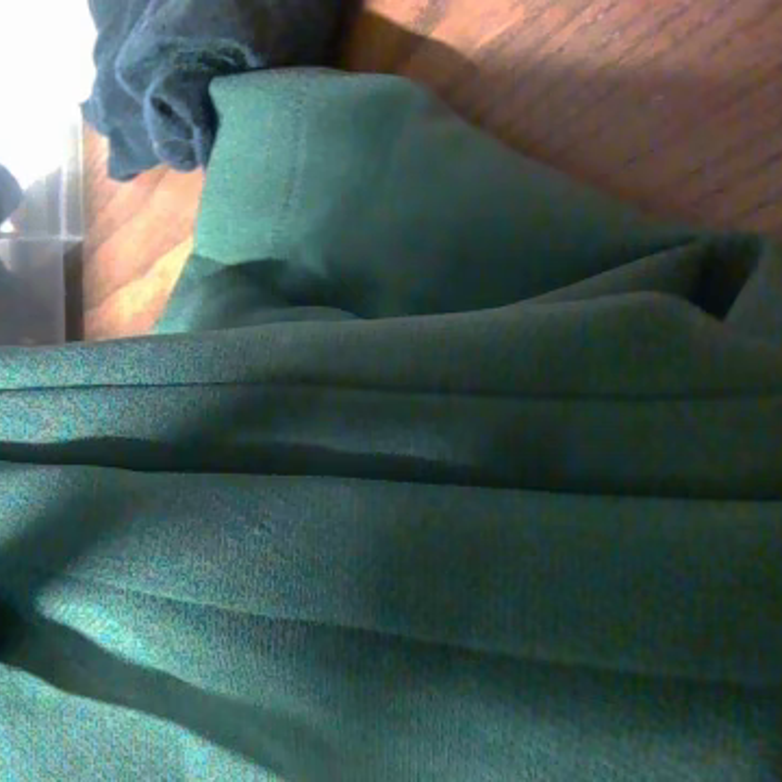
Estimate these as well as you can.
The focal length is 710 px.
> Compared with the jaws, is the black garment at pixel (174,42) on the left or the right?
Left for the black garment at pixel (174,42).
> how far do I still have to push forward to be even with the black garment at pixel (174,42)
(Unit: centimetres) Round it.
9 centimetres from the fingertips.
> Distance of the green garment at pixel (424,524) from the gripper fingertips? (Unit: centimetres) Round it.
4 centimetres, roughly.
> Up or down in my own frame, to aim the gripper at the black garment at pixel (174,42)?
The gripper should go up.
